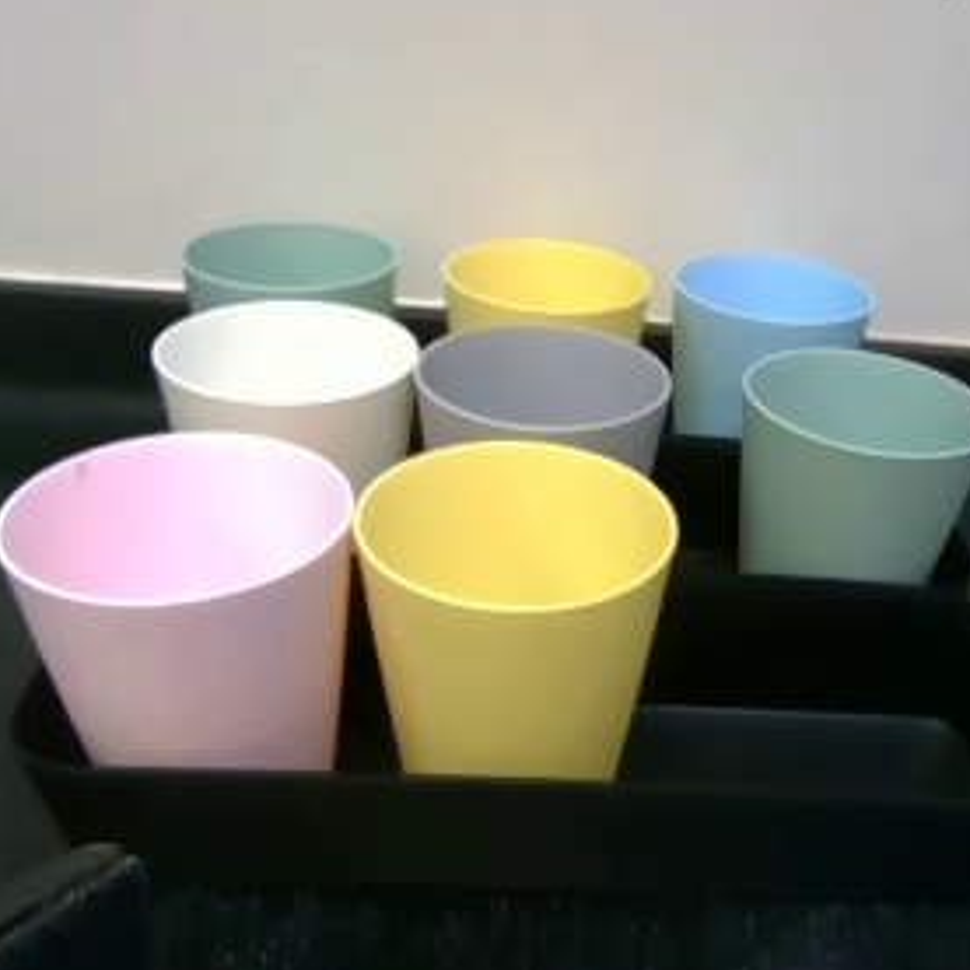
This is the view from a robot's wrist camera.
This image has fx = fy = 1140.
Q: To make the yellow cup located at x=513, y=534's bounding box enclose the pink cup located at x=173, y=541 as well, do you extend it on the right or left side?
A: left
Q: If the image is rotated 180 degrees, which side of the yellow cup located at x=513, y=534 does the green cup located at x=856, y=477 end up on: right or left?
A: left
Q: Suppose a camera move to centre the green cup located at x=856, y=477 is too small. Which side of centre will the green cup located at x=856, y=477 still be on, left or right?
A: right
